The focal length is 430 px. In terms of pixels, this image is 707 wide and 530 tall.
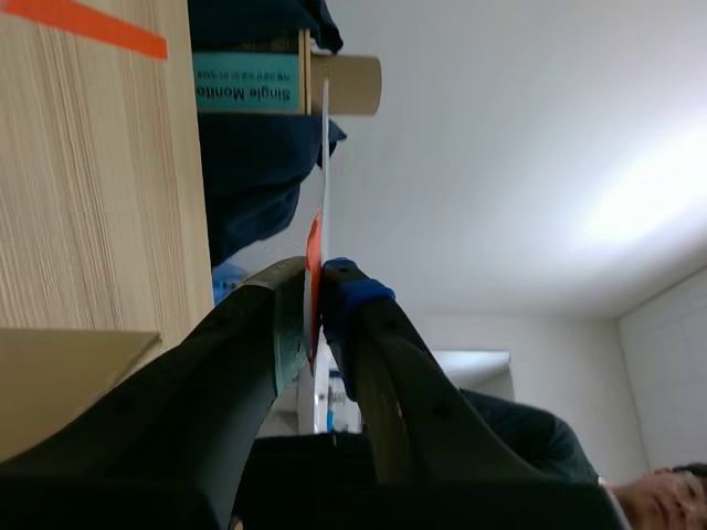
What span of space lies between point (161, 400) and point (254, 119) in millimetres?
499

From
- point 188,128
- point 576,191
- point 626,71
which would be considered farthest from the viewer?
point 576,191

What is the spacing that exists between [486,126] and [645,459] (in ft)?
7.00

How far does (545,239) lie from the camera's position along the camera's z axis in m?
1.82

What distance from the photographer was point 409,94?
119.8 cm

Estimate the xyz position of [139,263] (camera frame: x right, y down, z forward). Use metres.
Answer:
(-0.191, 0.001, 0.372)

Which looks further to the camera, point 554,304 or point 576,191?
point 554,304

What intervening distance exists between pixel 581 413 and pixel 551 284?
82.6 centimetres

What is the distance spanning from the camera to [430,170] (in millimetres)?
1472

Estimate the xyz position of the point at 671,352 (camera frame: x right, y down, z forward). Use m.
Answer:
(1.549, 0.450, 2.121)

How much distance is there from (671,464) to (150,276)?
2.63 meters

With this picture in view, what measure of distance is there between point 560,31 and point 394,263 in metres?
1.23

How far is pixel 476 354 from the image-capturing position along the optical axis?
258.2 centimetres

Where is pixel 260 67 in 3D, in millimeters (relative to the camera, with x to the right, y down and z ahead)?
(-120, -234, 516)

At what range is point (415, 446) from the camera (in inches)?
2.40

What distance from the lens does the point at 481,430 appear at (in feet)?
0.21

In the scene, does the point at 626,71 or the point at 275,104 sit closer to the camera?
the point at 275,104

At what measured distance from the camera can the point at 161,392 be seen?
0.07 metres

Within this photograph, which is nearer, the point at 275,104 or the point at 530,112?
the point at 275,104

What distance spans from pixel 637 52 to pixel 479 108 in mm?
398

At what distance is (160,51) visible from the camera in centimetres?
38.6

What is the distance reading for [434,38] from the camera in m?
1.05

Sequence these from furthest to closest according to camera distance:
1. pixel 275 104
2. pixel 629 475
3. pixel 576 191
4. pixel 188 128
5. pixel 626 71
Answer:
pixel 629 475, pixel 576 191, pixel 626 71, pixel 275 104, pixel 188 128
